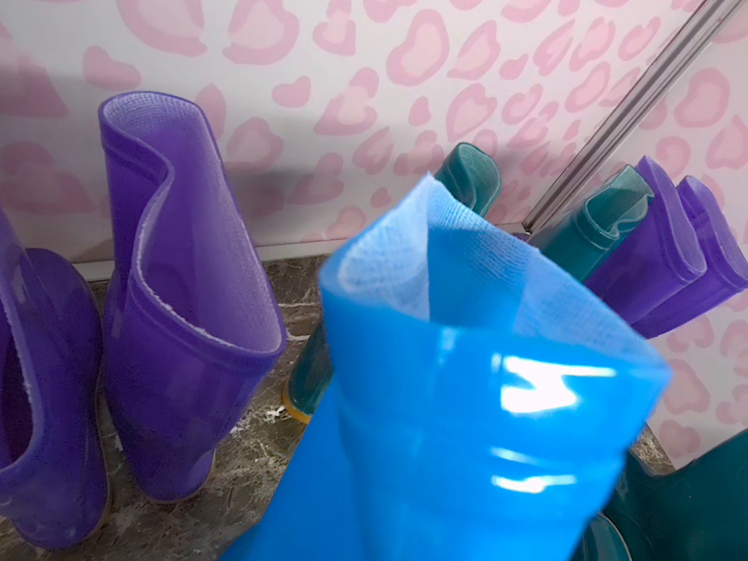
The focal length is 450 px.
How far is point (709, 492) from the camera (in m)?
0.474
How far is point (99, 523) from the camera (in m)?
0.356
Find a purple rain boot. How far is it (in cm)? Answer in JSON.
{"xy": [196, 338], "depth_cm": 18.3}
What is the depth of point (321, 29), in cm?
39.3
